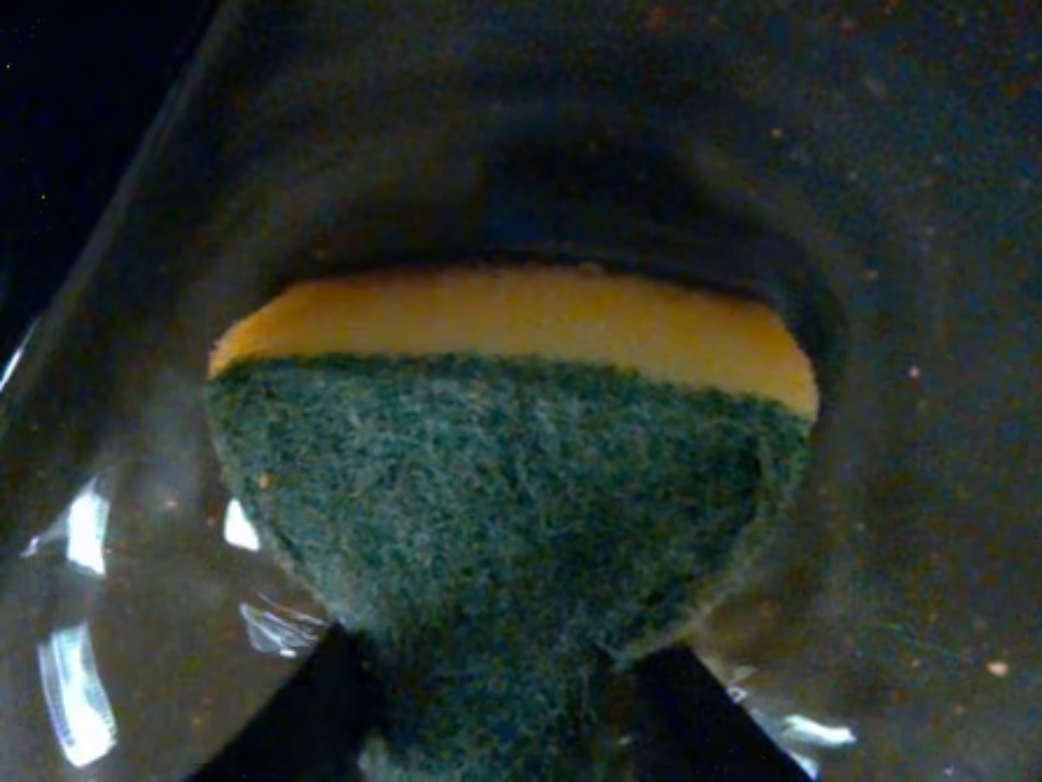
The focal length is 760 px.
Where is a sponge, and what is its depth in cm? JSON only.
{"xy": [512, 433], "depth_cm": 6.8}
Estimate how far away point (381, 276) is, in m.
0.084
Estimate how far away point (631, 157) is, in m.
0.086
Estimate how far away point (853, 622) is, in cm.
9.6
